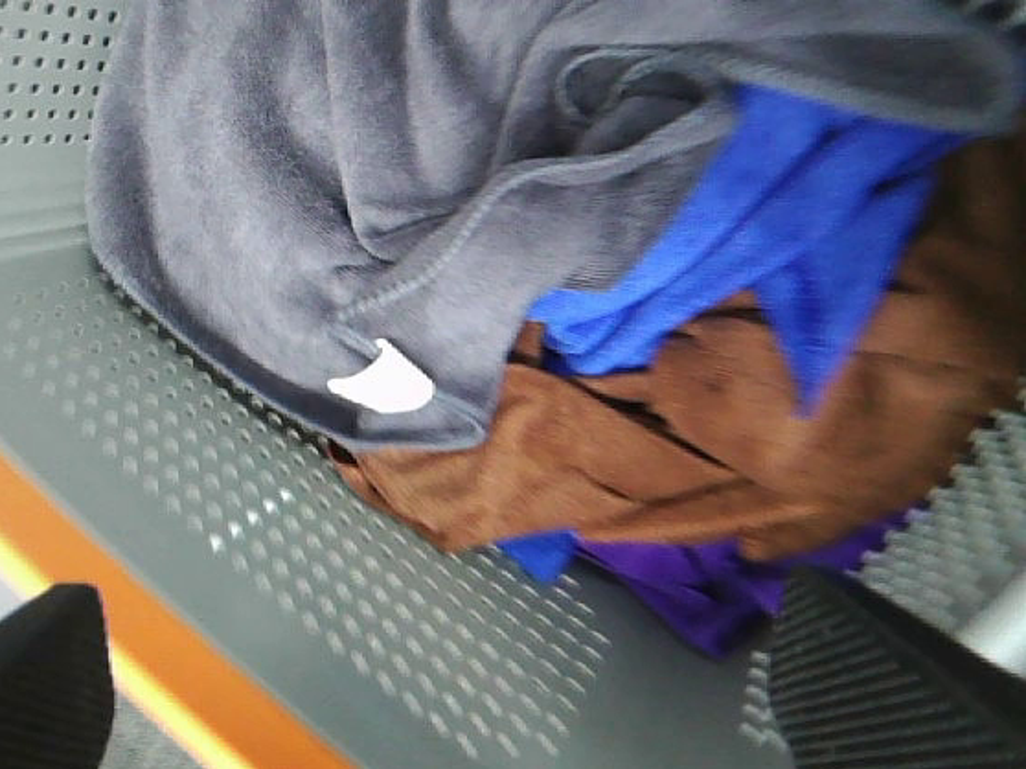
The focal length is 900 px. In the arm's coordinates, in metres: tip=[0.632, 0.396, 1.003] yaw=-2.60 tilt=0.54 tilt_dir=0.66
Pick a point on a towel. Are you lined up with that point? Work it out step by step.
Towel: pixel (344, 183)
Going straight down, the gripper lands at: (770, 266)
Gap right in the image ~ -0.139 m
Gap up in the image ~ 0.017 m
Image right, in the arm's axes = (cos(yaw), sin(yaw)) = (cos(-2.60), sin(-2.60)) = (-0.857, -0.516)
Image up, in the arm's axes = (-sin(yaw), cos(yaw)) = (0.516, -0.857)
Move = gap right * image right + gap up * image up = -0.139 * (-0.857, -0.516) + 0.017 * (0.516, -0.857) = (0.128, 0.057) m
Target = tip + move = (0.632, 0.396) + (0.128, 0.057) = (0.760, 0.453) m
Length of the move = sqrt(0.128**2 + 0.057**2) = 0.140 m
Lined up (within 0.02 m)? 0.140 >= 0.02, so no
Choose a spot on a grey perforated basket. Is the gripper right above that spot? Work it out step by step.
Grey perforated basket: pixel (311, 587)
Going straight down, the gripper lands at: (770, 266)
Gap right in the image ~ -0.110 m
Gap up in the image ~ -0.104 m
Image right, in the arm's axes = (cos(yaw), sin(yaw)) = (cos(-2.60), sin(-2.60)) = (-0.857, -0.516)
Image up, in the arm's axes = (-sin(yaw), cos(yaw)) = (0.516, -0.857)
Move = gap right * image right + gap up * image up = -0.110 * (-0.857, -0.516) + (-0.104) * (0.516, -0.857) = (0.041, 0.146) m
Target = tip + move = (0.632, 0.396) + (0.041, 0.146) = (0.673, 0.542) m
Length of the move = sqrt(0.041**2 + 0.146**2) = 0.152 m
Lined up (within 0.02 m)? 0.152 >= 0.02, so no
